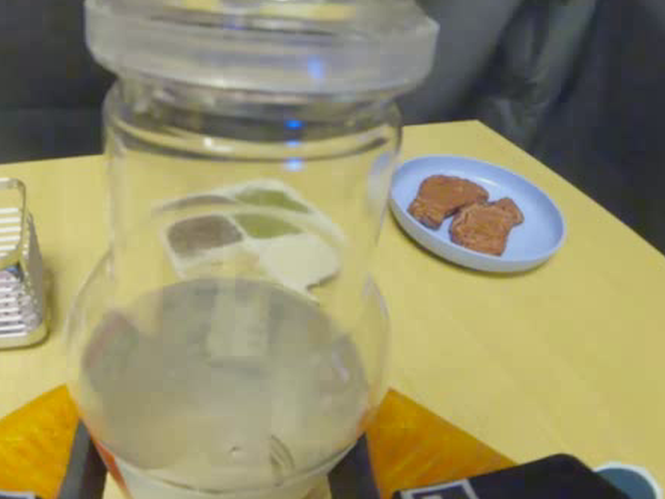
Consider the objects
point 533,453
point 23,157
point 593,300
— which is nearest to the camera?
point 533,453

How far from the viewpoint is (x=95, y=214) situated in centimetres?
41.3

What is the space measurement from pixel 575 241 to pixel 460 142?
25.6cm

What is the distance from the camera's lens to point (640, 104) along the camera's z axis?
889 mm

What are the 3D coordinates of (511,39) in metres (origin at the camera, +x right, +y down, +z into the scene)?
(0.364, -0.432, 0.823)

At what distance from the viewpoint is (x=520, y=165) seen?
2.141ft

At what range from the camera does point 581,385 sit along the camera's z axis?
13.86 inches

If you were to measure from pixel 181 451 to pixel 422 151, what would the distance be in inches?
23.73

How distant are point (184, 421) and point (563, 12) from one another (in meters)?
1.08

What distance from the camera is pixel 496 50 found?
0.82m

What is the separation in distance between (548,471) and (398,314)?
305 mm

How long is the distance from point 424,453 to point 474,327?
0.991 feet

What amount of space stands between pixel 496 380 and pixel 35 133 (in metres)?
0.65

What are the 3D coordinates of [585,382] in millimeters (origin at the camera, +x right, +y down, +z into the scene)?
(212, 129, 355)

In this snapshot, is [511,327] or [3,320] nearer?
[3,320]

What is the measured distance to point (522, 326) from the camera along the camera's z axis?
1.315ft

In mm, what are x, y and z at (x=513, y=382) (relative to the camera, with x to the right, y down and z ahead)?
(141, 118, 350)

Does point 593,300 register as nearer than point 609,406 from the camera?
No

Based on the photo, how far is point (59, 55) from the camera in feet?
1.73

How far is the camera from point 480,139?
70.9cm

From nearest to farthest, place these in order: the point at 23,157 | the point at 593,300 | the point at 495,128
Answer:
the point at 593,300
the point at 23,157
the point at 495,128

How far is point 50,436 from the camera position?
0.315 feet
